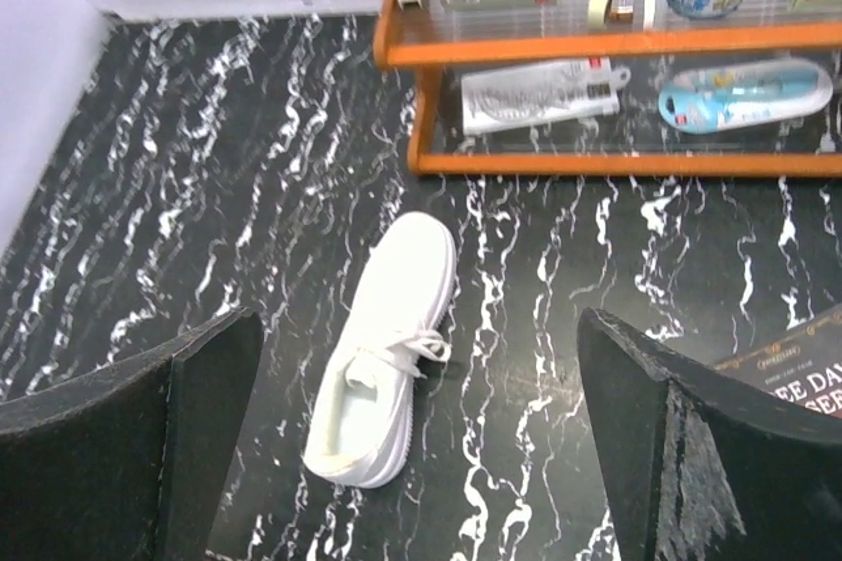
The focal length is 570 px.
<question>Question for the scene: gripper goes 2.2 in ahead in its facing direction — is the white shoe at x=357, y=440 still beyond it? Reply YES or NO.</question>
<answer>YES.</answer>
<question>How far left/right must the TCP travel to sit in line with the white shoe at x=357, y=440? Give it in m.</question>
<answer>Left: 0.068 m.</answer>
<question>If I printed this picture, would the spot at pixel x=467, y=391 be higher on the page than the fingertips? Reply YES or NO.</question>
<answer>NO.</answer>
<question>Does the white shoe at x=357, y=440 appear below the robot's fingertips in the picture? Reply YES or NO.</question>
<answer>YES.</answer>
